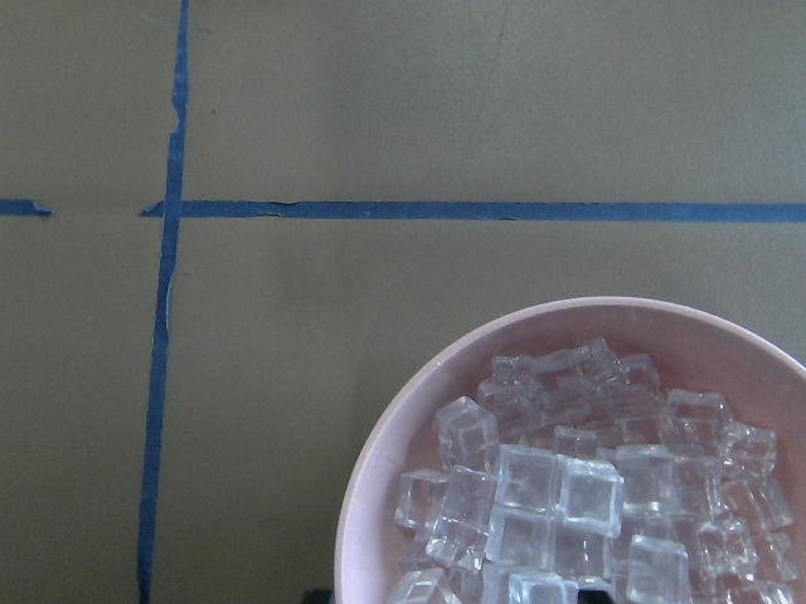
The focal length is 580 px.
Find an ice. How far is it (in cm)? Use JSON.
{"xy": [466, 427], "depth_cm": 26.8}
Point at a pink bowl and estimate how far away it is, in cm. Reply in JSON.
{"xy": [700, 351], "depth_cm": 23.4}
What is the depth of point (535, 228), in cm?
31.7
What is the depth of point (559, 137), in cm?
32.1
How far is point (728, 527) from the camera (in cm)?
24.6
